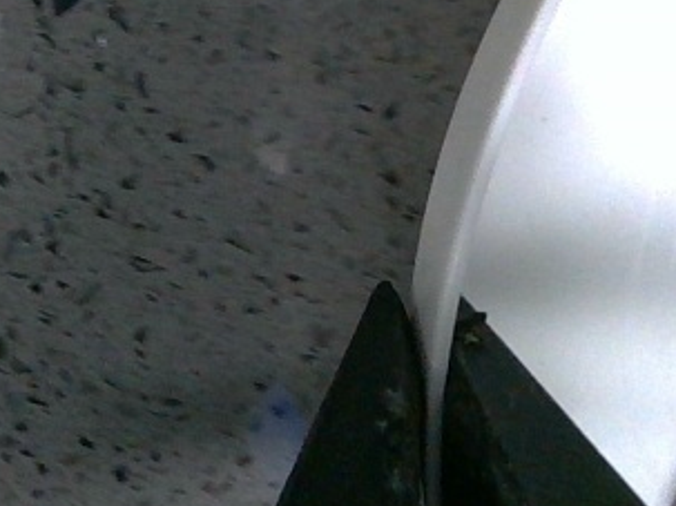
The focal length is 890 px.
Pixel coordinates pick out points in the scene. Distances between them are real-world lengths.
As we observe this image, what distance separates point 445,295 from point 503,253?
23mm

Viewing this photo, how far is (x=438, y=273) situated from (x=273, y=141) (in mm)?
38

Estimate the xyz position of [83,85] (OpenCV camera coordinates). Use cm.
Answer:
(-3.1, -2.0, 10.6)

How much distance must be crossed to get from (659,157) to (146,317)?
0.226ft

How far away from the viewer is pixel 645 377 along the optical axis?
123 millimetres

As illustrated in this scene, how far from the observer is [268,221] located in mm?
118

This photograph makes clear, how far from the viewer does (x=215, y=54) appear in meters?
0.110

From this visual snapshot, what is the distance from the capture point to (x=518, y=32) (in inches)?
3.19

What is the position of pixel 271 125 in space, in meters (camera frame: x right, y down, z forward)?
(-0.009, -0.017, 0.115)

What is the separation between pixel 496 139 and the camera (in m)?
0.081

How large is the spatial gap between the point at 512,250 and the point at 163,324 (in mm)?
46

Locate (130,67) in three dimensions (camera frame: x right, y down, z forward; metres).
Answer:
(-0.025, -0.023, 0.107)

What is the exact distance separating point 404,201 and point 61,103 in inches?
1.86

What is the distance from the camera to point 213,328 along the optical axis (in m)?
0.120

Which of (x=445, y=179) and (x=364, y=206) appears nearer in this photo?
(x=445, y=179)

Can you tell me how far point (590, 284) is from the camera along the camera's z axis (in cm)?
11.4

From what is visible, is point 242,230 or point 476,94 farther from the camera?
point 242,230

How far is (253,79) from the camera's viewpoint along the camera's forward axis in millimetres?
112

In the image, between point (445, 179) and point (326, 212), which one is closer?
point (445, 179)

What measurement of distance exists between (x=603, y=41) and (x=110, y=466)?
83mm

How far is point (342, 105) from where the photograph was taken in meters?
0.117
